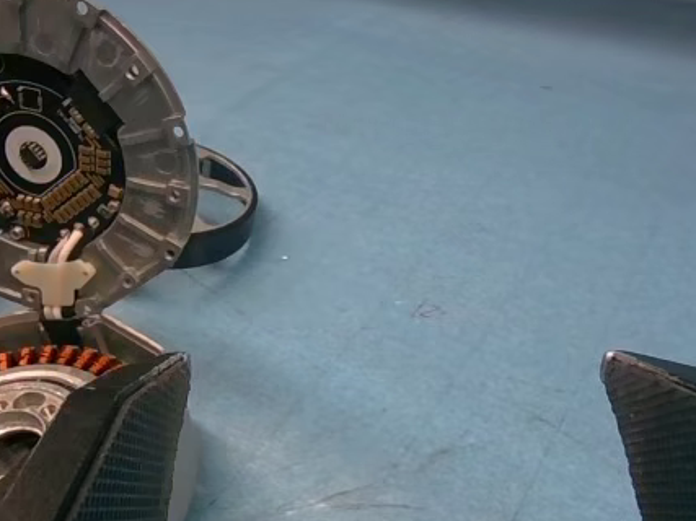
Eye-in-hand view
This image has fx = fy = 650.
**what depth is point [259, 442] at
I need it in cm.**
20 centimeters.

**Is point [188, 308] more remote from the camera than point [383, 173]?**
No.

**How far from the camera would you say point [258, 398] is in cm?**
21 centimeters.

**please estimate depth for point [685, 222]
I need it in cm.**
30 centimeters.

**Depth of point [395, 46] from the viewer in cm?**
47 centimeters.

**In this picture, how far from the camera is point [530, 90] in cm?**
41 centimeters.

